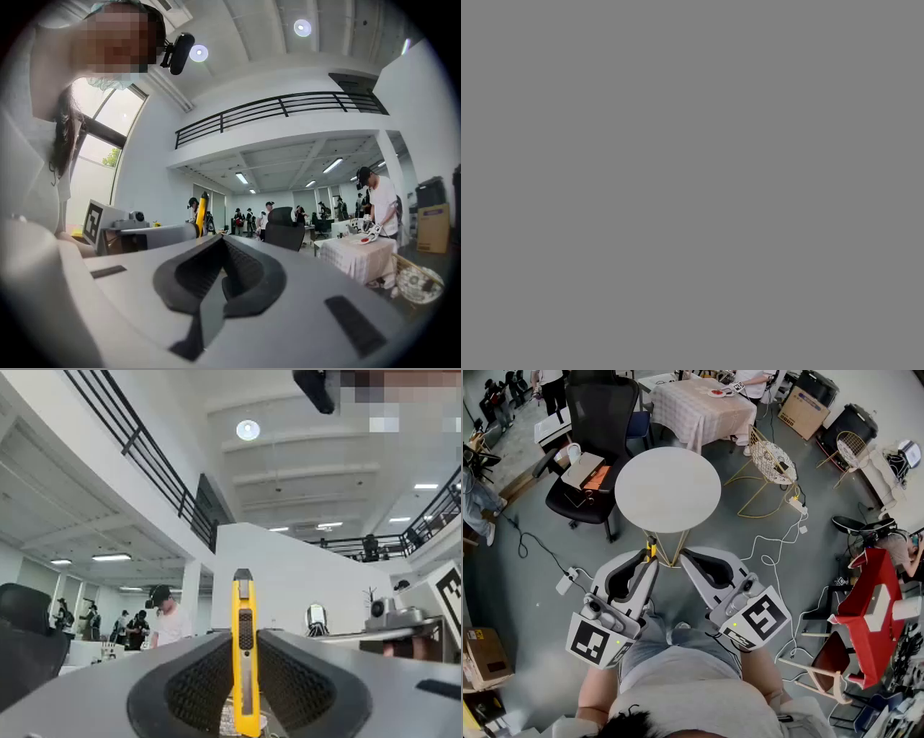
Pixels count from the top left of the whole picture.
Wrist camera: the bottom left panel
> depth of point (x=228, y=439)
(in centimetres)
448.2 cm
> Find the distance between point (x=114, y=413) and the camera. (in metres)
1.748 m
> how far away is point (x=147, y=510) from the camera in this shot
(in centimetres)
225.6 cm
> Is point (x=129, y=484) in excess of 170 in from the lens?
no
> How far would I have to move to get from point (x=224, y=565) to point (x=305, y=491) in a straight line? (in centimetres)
402.3 cm
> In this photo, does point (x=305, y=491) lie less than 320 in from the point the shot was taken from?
yes
